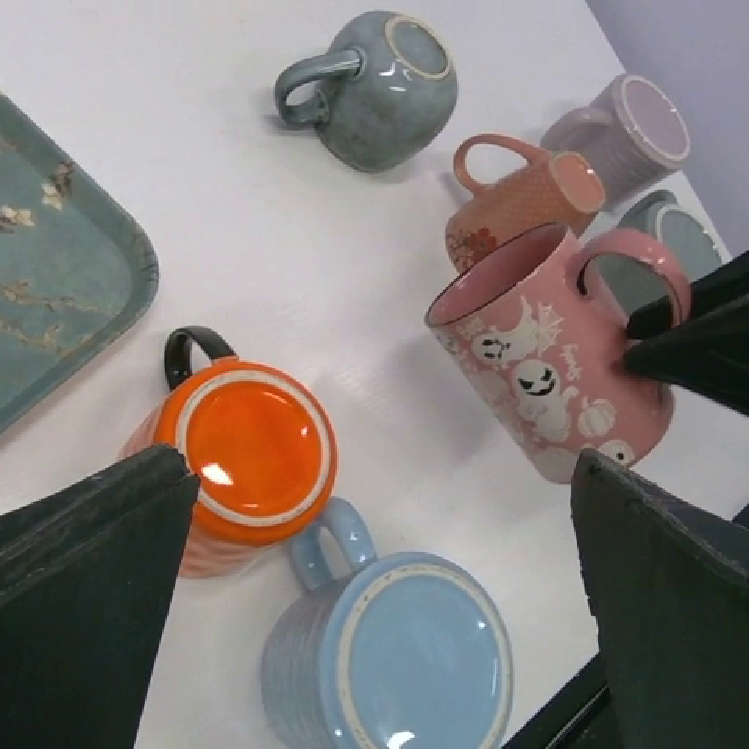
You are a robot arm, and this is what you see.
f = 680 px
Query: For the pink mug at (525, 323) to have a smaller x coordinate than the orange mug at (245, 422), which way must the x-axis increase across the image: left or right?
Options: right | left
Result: left
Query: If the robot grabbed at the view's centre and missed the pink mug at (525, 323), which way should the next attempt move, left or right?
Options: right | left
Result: right
